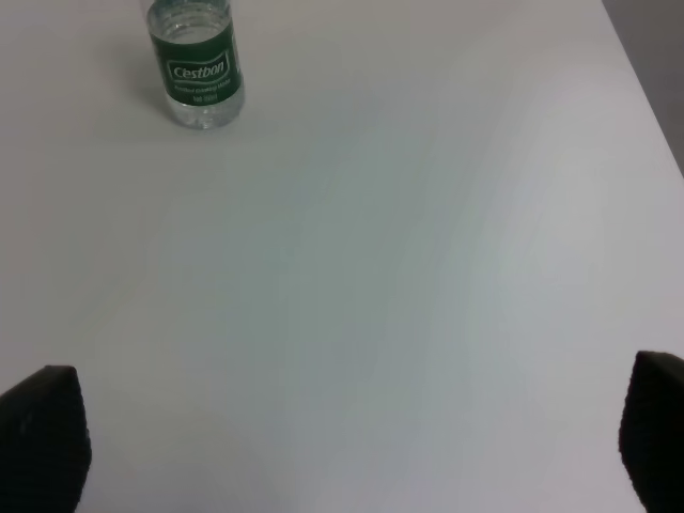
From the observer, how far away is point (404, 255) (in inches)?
16.64

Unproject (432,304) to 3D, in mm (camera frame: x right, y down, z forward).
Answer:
(54, 29, 401)

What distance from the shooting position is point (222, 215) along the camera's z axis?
433 mm

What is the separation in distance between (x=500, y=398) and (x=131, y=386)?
0.203 metres

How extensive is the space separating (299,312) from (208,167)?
137mm

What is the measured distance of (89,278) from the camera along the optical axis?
15.59 inches

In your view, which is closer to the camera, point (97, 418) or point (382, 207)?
point (97, 418)

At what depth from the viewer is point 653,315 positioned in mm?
406

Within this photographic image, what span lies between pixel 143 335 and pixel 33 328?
62 mm

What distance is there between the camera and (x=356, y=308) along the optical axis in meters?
0.396

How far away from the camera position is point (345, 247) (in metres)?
0.424

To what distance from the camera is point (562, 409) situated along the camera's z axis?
363mm

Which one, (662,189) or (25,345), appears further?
(662,189)

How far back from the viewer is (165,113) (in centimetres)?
48.9

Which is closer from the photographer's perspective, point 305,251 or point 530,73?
point 305,251

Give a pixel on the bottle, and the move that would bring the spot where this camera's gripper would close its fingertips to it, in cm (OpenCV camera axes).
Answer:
(196, 65), offset (-10.1, -15.7, 31.7)

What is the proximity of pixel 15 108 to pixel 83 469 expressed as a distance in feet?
1.434

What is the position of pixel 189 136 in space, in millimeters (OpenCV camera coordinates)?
(-113, -87, 476)
